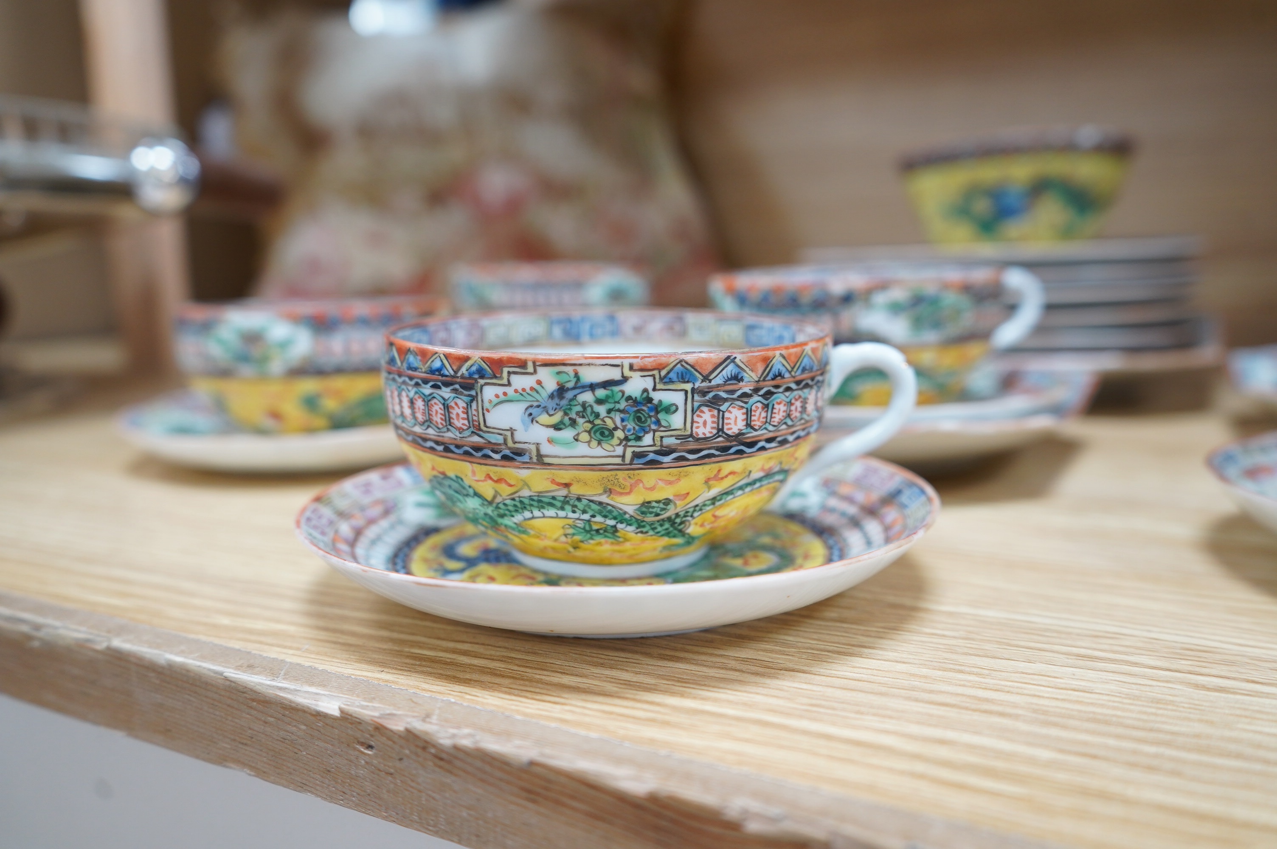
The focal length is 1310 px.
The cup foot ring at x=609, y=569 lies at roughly 285 millimeters from the camera.
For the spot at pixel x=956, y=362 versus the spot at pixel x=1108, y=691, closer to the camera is the spot at pixel x=1108, y=691.
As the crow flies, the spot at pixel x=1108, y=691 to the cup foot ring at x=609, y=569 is 104 millimeters.
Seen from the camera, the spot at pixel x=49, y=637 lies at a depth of 282 millimeters.
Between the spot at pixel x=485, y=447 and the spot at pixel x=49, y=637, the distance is 106 millimeters.
